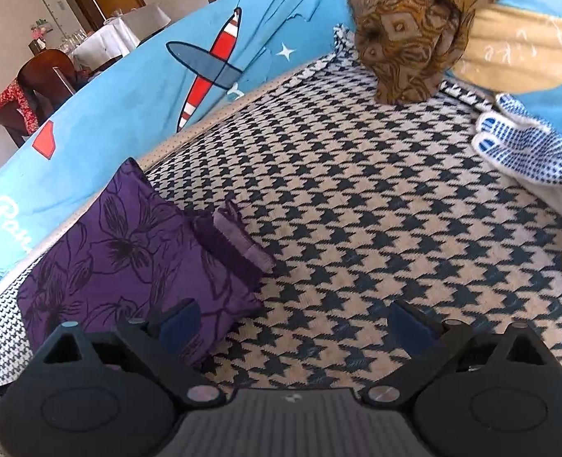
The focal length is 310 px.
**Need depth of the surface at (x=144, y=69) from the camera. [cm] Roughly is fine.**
~39 centimeters

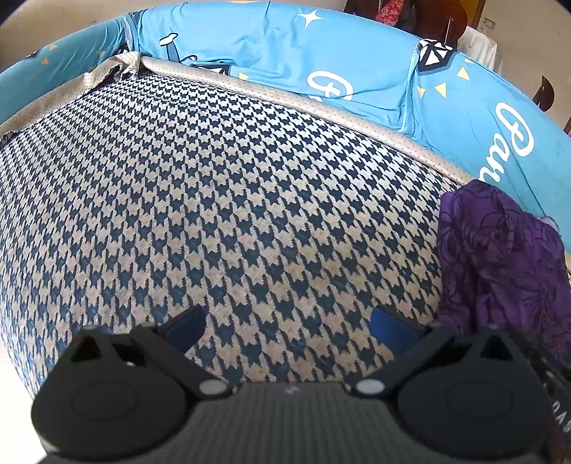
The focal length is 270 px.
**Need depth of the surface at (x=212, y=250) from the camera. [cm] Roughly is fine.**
~22 centimeters

